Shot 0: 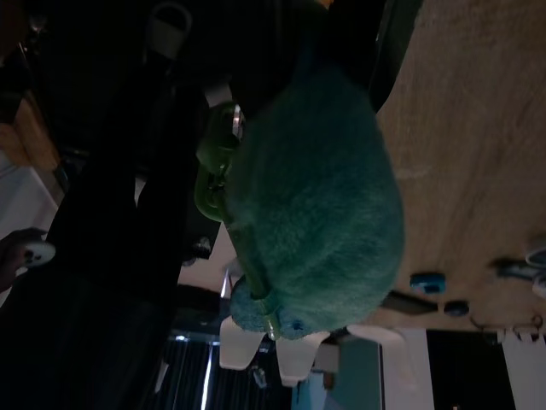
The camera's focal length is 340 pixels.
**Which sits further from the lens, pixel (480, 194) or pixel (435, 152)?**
Pixel (480, 194)

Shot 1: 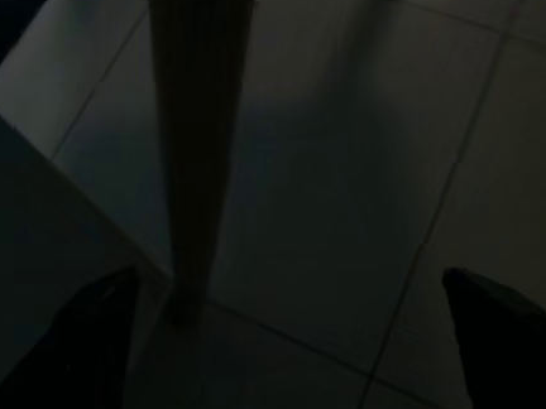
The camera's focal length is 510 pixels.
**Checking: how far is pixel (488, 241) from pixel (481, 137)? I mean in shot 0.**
~23.6 cm

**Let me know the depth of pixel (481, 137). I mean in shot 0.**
~31.1 cm

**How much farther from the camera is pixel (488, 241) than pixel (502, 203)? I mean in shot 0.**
~8.2 cm

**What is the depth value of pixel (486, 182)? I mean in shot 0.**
~36.8 cm

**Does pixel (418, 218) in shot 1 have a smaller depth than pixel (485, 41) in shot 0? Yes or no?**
No

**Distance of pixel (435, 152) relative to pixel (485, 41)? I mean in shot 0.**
~12.2 cm

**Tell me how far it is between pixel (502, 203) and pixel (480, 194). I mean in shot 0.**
~3.7 cm

